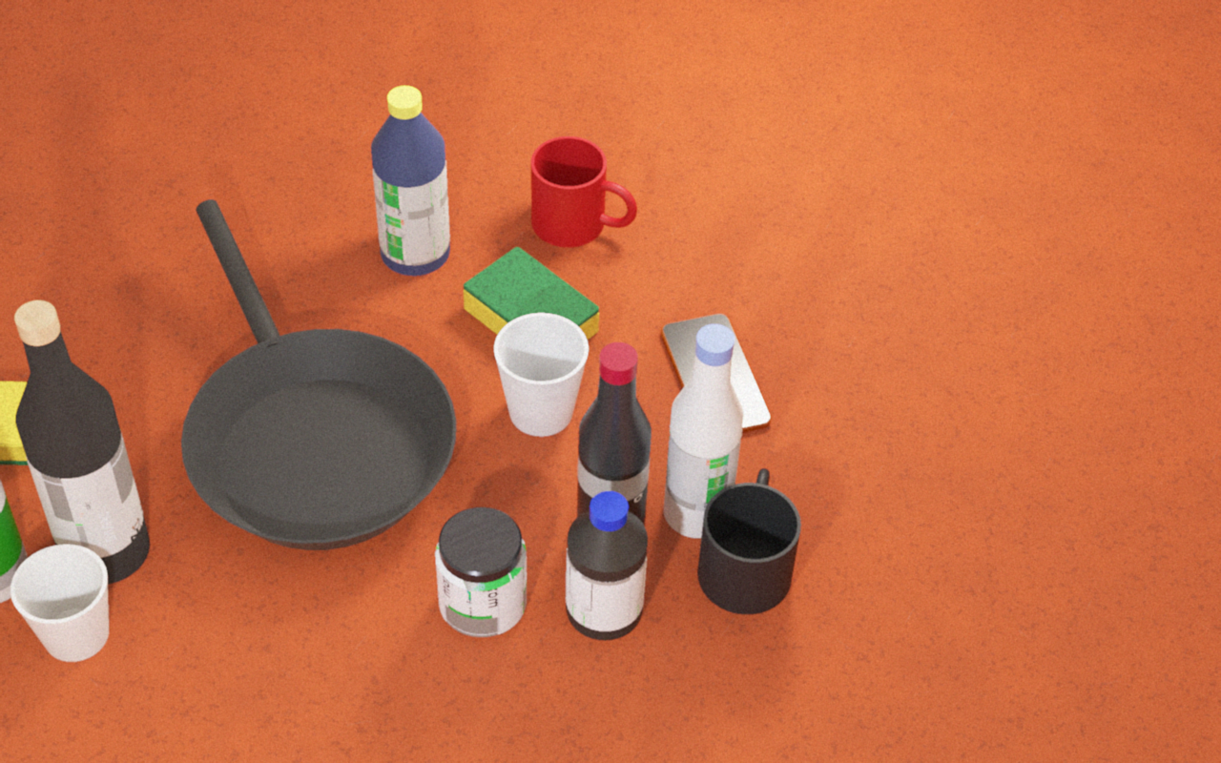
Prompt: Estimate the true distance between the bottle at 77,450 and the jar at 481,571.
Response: Around 0.33 m.

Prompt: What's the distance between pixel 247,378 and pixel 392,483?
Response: Around 0.17 m.

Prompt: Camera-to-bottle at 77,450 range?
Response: Around 1.50 m.

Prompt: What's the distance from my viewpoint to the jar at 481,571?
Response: Around 1.55 m.

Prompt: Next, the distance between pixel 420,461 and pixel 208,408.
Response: Around 0.19 m.

